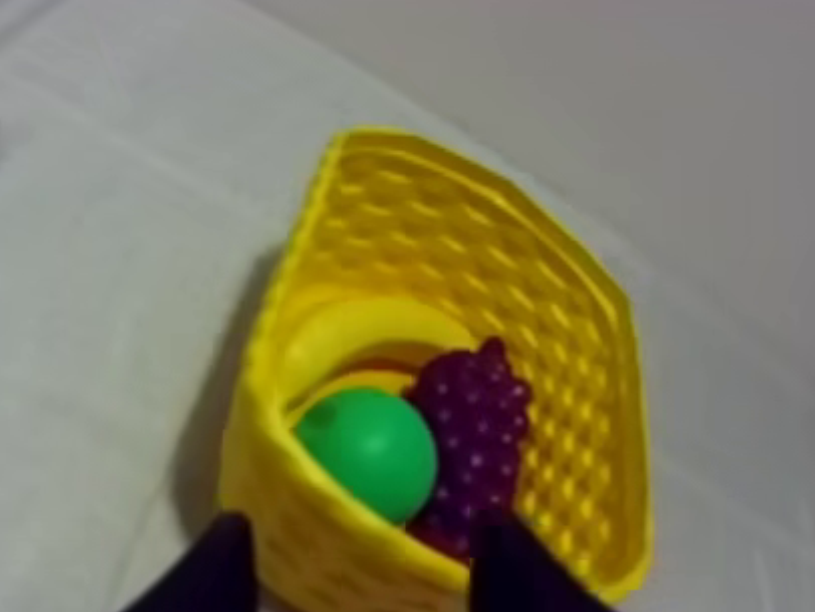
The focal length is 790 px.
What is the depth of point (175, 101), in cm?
45.1
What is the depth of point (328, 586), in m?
0.271
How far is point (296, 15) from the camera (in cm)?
55.3
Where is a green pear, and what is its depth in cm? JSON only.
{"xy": [368, 452], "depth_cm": 30.8}
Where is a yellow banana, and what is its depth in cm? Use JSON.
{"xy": [372, 332], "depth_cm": 37.9}
